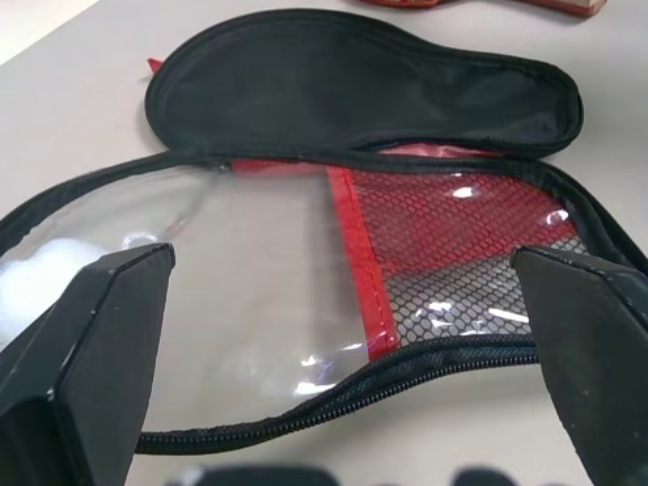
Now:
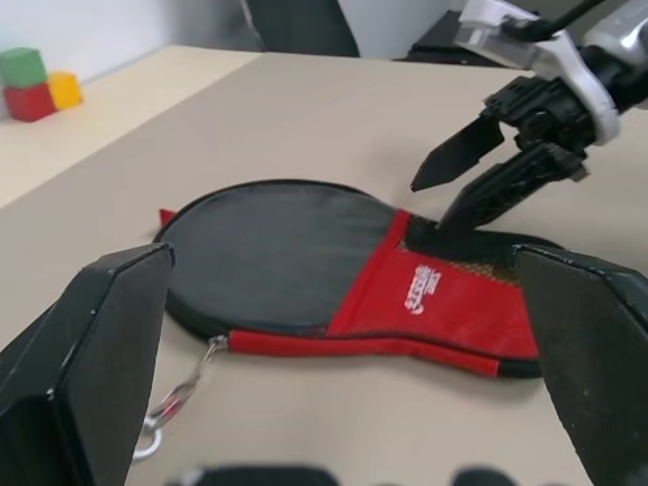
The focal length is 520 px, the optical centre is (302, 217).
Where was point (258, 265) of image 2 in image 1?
[258, 98]
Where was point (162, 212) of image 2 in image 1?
[152, 62]
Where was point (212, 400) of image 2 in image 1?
[217, 222]
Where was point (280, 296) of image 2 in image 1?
[282, 124]
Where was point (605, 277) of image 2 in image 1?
on the gripper
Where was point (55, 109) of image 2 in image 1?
out of view
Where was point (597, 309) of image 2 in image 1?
on the gripper
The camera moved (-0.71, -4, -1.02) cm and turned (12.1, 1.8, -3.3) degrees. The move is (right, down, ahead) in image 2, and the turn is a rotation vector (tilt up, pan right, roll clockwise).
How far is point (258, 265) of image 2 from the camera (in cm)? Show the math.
Match in image 1: (258, 98)
Lens distortion: small
Without the rotation = (258, 98) rotated by (-12.1, -1.8, 3.3) degrees = (246, 207)
Parallax in y = 207 - 265 = -58 px
Pixels from centre = 207 - 217 = -10 px
Depth = (focal length * move down - pixels from centre * move ahead) / parallax = (520 * (-4) - (-10) * (-1.02)) / (-58) = (-2080 - 10.2) / (-58) = -2090.2 / (-58) = 36.0 cm
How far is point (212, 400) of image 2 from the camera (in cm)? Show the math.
Match in image 1: (217, 222)
Lens distortion: small
Without the rotation = (217, 222) rotated by (-12.1, -1.8, 3.3) degrees = (194, 328)
Parallax in y = 328 - 400 = -72 px
Pixels from centre = 328 - 217 = 111 px
Depth = (focal length * move down - pixels from centre * move ahead) / parallax = (520 * (-4) - 111 * (-1.02)) / (-72) = (-2080 - (-113.22)) / (-72) = -1966.78 / (-72) = 27.3 cm
